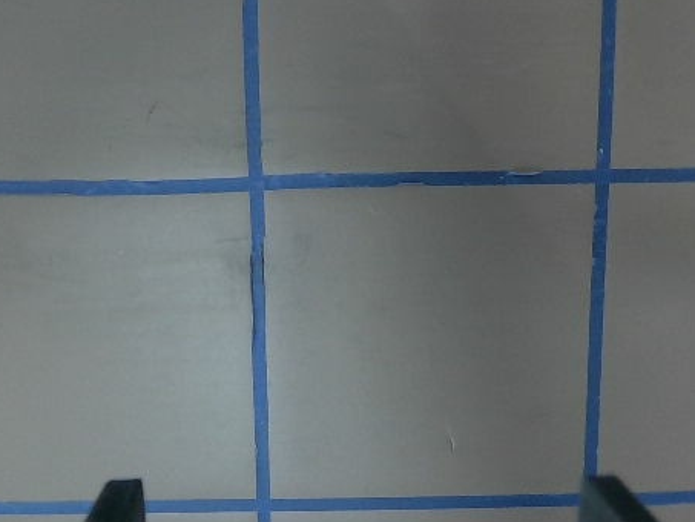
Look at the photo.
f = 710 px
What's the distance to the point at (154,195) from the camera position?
19.0 inches
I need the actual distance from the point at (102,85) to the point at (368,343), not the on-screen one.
10.1 inches
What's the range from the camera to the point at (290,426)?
20.4 inches
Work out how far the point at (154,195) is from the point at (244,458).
7.9 inches
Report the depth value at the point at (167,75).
18.5 inches
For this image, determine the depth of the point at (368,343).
20.1 inches
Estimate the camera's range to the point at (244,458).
20.4 inches
